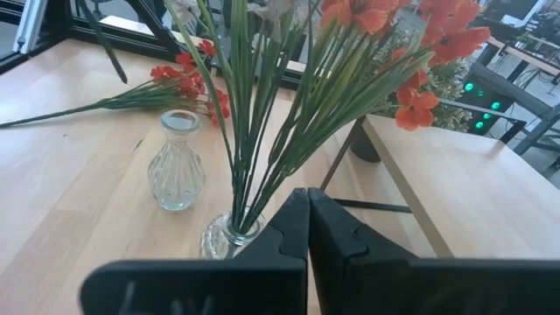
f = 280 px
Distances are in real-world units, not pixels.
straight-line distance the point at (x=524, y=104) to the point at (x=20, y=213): 362.6 centimeters
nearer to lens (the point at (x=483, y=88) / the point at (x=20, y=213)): the point at (x=20, y=213)
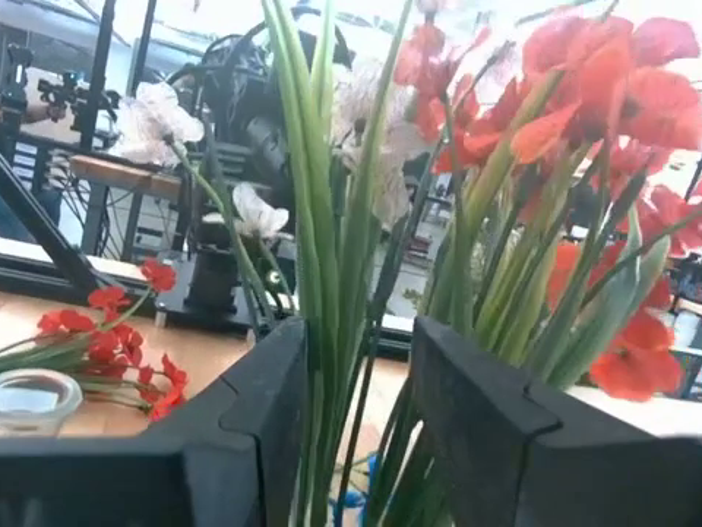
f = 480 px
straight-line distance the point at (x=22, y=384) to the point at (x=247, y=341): 36.5 centimeters
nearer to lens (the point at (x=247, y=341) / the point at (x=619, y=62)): the point at (x=619, y=62)
